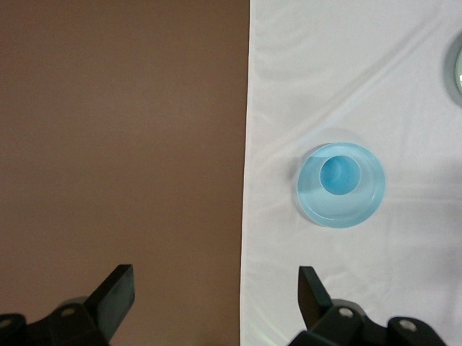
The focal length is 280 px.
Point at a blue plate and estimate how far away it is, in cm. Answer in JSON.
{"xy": [341, 184], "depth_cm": 57.9}
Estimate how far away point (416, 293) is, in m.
0.635
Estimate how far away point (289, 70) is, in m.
0.575
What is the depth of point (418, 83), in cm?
57.0
